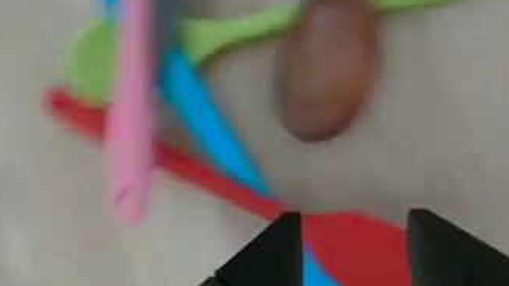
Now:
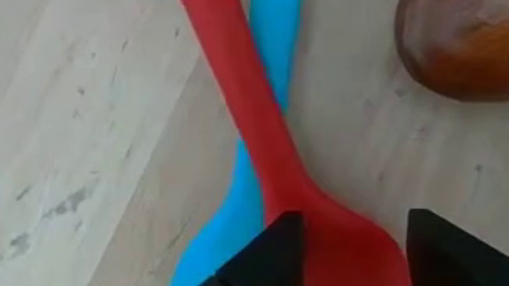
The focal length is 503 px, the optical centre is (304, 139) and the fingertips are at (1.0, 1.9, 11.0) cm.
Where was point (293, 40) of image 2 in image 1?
[248, 160]
